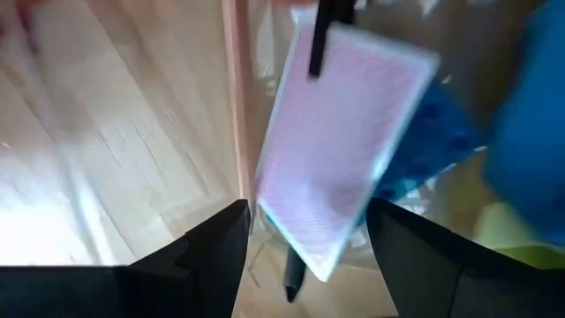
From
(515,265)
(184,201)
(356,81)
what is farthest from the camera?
(184,201)

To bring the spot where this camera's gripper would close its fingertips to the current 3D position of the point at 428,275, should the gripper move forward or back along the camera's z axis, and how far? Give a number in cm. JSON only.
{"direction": "back", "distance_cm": 4.1}

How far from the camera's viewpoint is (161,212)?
0.614 ft

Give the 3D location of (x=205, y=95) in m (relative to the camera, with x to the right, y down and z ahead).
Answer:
(-0.041, -0.034, 0.148)

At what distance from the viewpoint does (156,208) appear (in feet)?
0.614

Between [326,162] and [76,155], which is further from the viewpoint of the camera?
[76,155]

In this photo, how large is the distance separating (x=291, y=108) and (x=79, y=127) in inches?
6.00

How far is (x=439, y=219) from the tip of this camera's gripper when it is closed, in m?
0.070

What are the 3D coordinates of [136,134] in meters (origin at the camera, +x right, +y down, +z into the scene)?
(-0.088, -0.016, 0.169)

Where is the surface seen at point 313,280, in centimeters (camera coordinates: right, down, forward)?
(1.8, 7.2, 17.3)

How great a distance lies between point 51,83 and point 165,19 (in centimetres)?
9.2

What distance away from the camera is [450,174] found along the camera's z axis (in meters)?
0.128

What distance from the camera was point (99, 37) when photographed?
15.1cm

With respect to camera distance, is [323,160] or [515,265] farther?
[323,160]

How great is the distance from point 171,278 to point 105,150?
16.6cm

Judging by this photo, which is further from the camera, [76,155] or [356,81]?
[76,155]

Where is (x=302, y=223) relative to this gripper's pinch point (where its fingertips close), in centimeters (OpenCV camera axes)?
(-0.3, 0.5, 0.3)

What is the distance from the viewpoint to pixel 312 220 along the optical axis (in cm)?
11.0

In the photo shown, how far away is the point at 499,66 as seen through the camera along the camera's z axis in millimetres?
108

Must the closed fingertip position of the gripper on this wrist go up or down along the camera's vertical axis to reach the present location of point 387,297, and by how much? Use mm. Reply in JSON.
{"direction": "down", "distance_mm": 58}

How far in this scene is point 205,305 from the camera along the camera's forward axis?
6.2cm

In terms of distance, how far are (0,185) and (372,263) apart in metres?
0.283

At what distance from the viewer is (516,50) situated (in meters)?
0.105

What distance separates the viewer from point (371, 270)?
0.519 ft

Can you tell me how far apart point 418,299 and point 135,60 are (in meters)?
0.164

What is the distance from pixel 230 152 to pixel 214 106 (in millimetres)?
26

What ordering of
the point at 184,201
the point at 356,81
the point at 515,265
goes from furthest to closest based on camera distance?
the point at 184,201
the point at 356,81
the point at 515,265
